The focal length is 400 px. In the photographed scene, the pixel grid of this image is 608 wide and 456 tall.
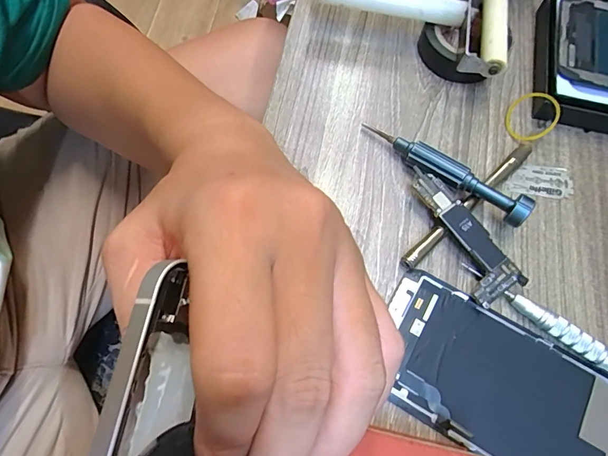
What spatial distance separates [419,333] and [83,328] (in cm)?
33.2

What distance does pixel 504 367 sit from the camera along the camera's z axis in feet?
0.672

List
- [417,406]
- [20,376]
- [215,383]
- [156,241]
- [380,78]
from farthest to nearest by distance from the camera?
[20,376], [380,78], [417,406], [156,241], [215,383]

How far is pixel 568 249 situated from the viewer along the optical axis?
0.749ft

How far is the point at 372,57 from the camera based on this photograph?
27.9 centimetres

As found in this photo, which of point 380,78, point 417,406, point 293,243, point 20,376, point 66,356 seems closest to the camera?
point 293,243

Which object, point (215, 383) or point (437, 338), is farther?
point (437, 338)

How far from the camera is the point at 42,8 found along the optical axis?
275 millimetres

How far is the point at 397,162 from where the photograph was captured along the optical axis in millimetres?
246

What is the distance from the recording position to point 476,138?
0.254 meters

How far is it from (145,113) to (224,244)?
0.480 feet

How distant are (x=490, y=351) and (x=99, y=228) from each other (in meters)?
0.338

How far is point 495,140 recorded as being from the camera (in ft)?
0.836

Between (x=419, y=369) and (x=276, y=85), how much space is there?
19.4cm

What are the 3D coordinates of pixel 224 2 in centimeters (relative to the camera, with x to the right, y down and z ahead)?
(-26.4, -74.9, 133.3)

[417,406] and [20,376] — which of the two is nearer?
[417,406]

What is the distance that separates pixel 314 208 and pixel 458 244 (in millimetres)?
124

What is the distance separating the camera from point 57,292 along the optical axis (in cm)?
35.9

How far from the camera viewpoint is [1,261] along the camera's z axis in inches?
12.20

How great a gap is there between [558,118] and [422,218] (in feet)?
0.345

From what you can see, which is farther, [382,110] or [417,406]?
[382,110]

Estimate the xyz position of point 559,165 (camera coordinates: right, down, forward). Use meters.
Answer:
(0.158, -0.038, 0.248)

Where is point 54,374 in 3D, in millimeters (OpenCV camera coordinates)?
(-228, 134, 366)
